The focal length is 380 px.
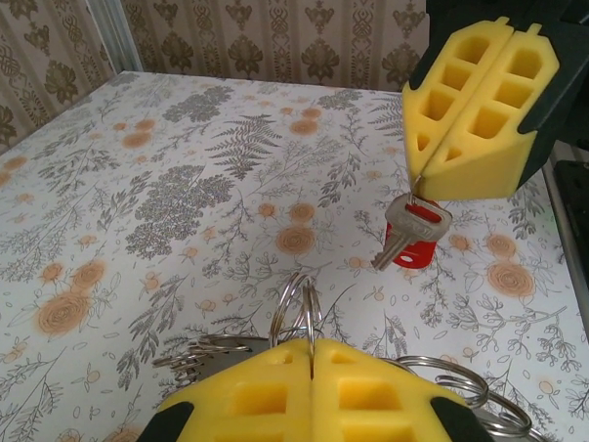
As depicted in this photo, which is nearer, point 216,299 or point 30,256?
point 216,299

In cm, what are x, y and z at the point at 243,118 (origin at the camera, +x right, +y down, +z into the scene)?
(-7.6, -15.3, 57.0)

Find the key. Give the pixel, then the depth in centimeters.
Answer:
[410, 239], 15.6 centimeters

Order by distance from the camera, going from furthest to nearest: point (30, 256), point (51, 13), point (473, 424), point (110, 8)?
1. point (110, 8)
2. point (51, 13)
3. point (30, 256)
4. point (473, 424)

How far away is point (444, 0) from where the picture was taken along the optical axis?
16.2 centimetres

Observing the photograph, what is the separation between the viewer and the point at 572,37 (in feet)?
0.40

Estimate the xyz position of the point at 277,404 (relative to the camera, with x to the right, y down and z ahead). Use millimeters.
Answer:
(-3, 35, 73)

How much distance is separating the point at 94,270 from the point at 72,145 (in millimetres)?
262

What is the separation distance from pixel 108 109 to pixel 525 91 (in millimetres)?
640

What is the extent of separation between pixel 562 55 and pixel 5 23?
70.6 centimetres

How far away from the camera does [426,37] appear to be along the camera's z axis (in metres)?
0.58

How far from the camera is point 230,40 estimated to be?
68.6 cm

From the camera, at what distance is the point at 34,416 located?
27.9 centimetres

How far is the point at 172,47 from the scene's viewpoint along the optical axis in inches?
28.81

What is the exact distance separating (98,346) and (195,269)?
0.335ft

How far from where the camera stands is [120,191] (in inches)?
18.21

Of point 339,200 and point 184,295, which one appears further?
point 339,200

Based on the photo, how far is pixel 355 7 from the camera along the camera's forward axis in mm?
585
